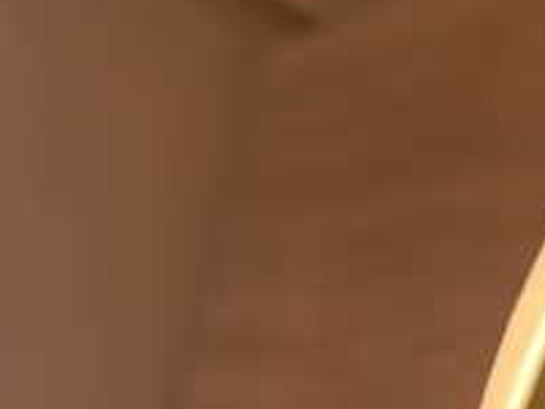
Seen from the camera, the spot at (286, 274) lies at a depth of 25.6 inches.
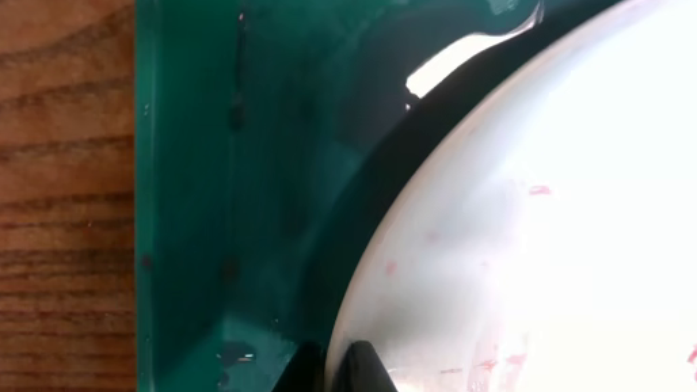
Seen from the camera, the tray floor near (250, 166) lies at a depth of 3.6 inches.
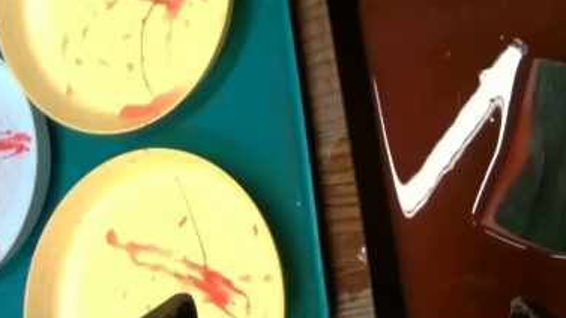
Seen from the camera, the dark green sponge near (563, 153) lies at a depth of 8.5 inches.
